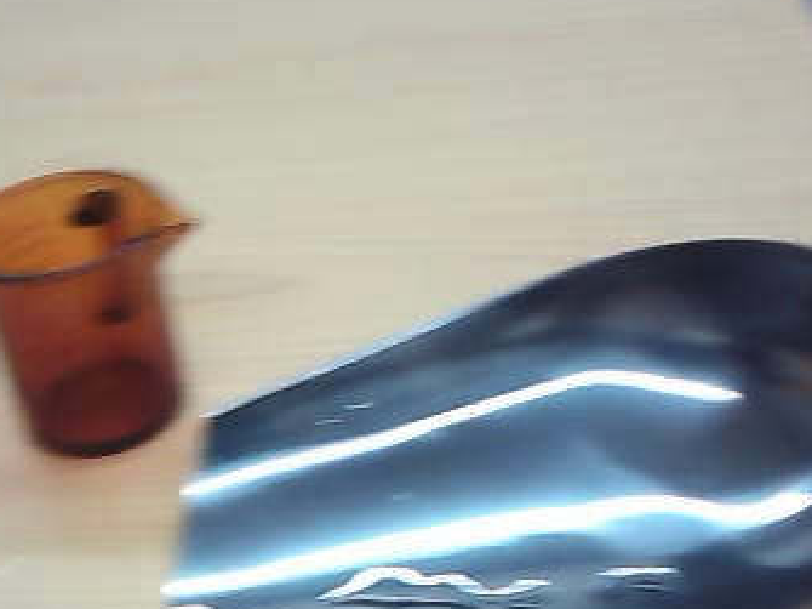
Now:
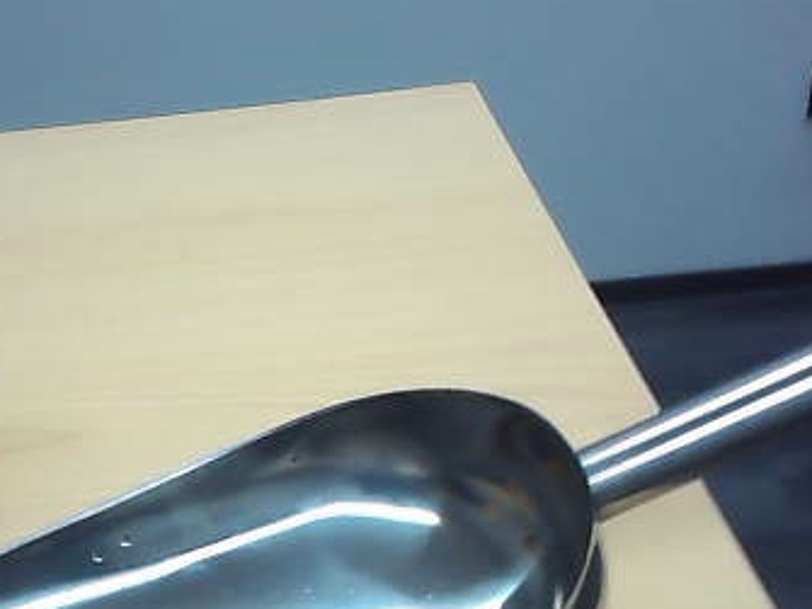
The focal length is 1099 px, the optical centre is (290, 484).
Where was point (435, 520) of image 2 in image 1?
[723, 396]
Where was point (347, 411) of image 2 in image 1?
[628, 263]
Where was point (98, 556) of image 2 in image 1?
[328, 418]
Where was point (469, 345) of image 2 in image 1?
[740, 187]
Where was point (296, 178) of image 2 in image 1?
out of view
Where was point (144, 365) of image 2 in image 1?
[363, 205]
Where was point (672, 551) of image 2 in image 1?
out of view
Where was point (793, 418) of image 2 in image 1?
out of view
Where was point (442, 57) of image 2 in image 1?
out of view
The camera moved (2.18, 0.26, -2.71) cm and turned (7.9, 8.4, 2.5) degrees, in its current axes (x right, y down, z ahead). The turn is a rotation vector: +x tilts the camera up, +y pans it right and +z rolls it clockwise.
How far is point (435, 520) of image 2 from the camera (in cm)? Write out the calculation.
In image 1: (723, 396)
Lens distortion: small
Without the rotation = (723, 396) rotated by (-7.9, -8.4, -2.5) degrees = (544, 534)
Parallax in x = 544 - 435 = 109 px
Pixels from centre = 544 - 290 = 254 px
Depth = (focal length * move right - pixels from centre * move ahead) / parallax = (1099 * 2.18 - 254 * (-2.71)) / 109 = (2395.82 - (-688.34)) / 109 = 3084.16 / 109 = 28.3 cm
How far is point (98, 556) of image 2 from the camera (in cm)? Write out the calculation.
In image 1: (328, 418)
Lens distortion: small
Without the rotation = (328, 418) rotated by (-7.9, -8.4, -2.5) degrees = (166, 572)
Parallax in x = 166 - 98 = 68 px
Pixels from centre = 166 - 290 = -124 px
Depth = (focal length * move right - pixels from centre * move ahead) / parallax = (1099 * 2.18 - (-124) * (-2.71)) / 68 = (2395.82 - 336.04) / 68 = 2059.78 / 68 = 30.3 cm
